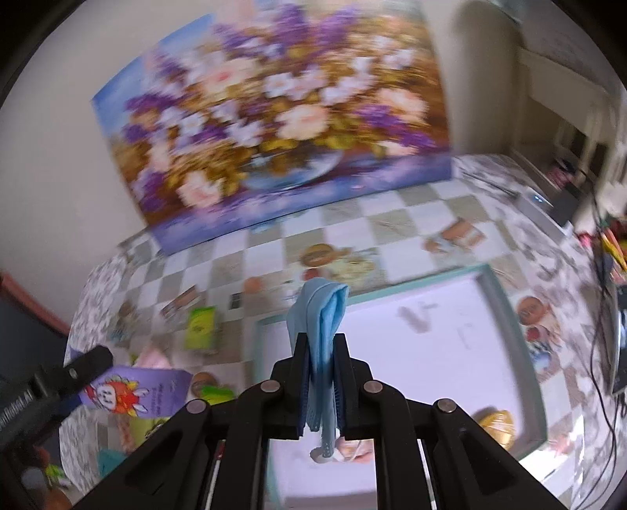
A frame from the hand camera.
(1) Give me the range from the camera to the surface at (405, 235).
Solution: 13.0 inches.
(2) how far apart the surface at (405, 235) and the surface at (379, 235)
Solution: 1.5 inches.
(3) Does the gap between the lens and the surface at (496, 243) exceed 4.9 inches? Return a boolean.
Solution: True
(4) Estimate depth: the surface at (368, 297).
Solution: 10.7 inches.
(5) Please report the distance between the lens and the surface at (289, 163).
Solution: 14.0 inches.
(6) The surface at (379, 235) vs the surface at (361, 427), which is nearer the lens?
Solution: The surface at (361, 427).
(7) So how far away from us is the surface at (220, 419) in this picture?
Solution: 2.4 inches.
